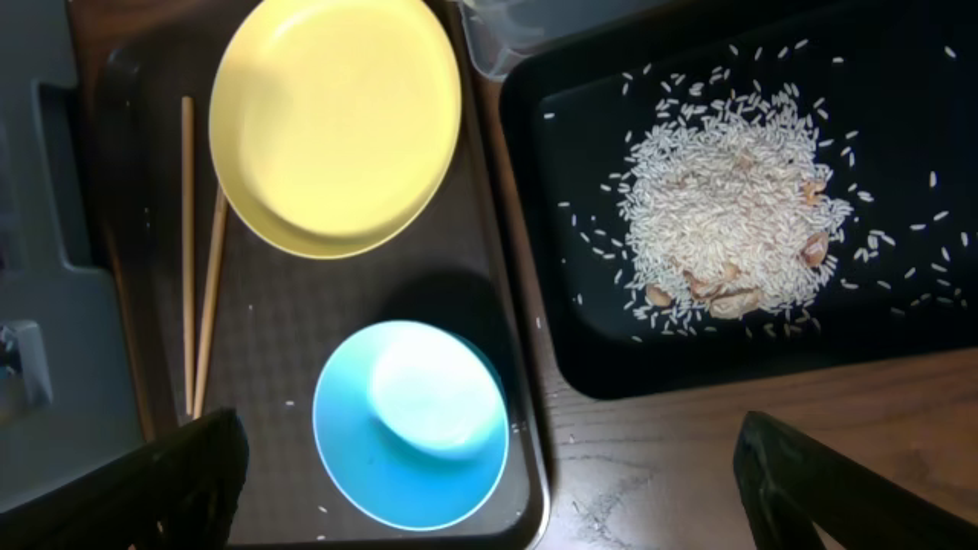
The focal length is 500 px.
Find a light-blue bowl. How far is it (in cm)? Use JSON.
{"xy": [419, 482], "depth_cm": 31.1}
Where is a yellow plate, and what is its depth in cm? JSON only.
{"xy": [338, 97], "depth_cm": 33.6}
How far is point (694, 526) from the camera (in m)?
0.28
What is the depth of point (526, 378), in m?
0.30
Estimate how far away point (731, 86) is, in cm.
27.0
